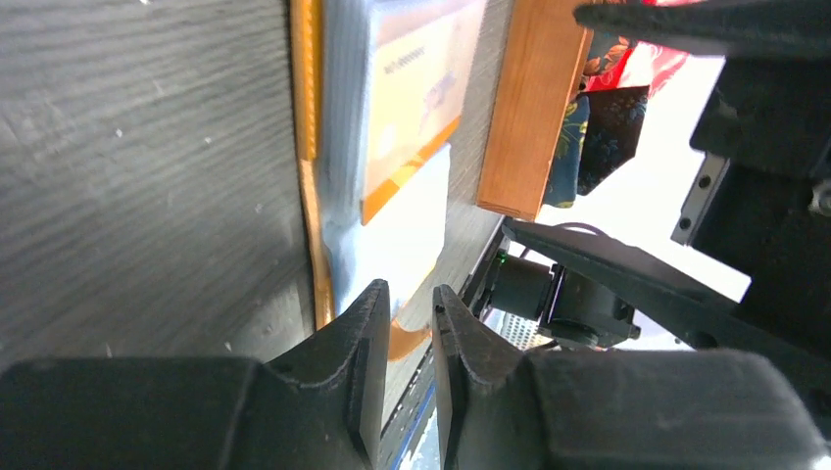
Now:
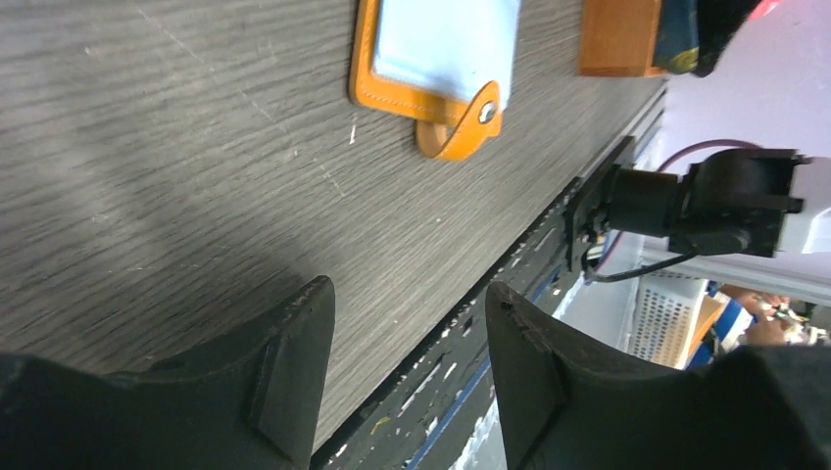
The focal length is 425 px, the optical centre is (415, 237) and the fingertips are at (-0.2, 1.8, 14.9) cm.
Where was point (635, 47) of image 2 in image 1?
[528, 196]
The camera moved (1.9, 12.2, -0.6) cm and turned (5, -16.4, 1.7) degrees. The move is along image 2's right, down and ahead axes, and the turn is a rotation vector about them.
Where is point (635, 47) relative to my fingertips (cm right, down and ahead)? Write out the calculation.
Match in image 1: (528, 196)
Lens distortion: small
Without the rotation = (528, 196) rotated by (-5, 16.4, -1.7) degrees = (671, 225)
Parallax in y = 225 − 47 = 178 px
Pixels from centre = 225 − 237 = -12 px
Depth = (focal length × move down − pixels from centre × move ahead) ÷ parallax = (425 × 12.2 − (-12) × (-0.6)) ÷ 178 = (5185 − 7.2) ÷ 178 = 5177.8 ÷ 178 = 29.1 cm
Right of the camera ≈ 15.3 cm
Down from the camera ≈ -13.2 cm
From the fingertips = (right, down, depth) − fingertips = (15.3, -13.2, 29.1) − (-0.2, 1.8, 14.9) = (15.5, -15.0, 14.2) cm
If I closed now, would that point be between the fingertips? no
